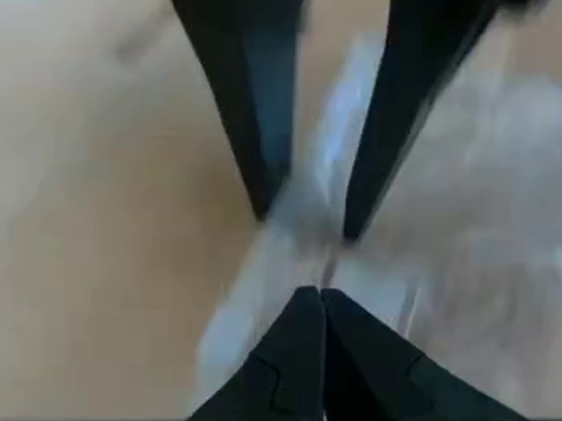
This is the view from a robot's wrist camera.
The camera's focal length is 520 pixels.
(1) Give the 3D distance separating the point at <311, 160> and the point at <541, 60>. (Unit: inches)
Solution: About 4.2 in, straight-line.
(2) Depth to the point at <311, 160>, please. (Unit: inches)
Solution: The depth is 6.3 in.
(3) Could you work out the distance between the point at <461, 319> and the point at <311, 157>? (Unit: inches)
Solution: I'd say 2.5 in.
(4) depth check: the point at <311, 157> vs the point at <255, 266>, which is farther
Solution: The point at <311, 157> is farther.
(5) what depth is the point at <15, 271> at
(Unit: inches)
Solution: It's about 5.1 in away.
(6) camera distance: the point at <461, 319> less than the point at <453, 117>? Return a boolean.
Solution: true
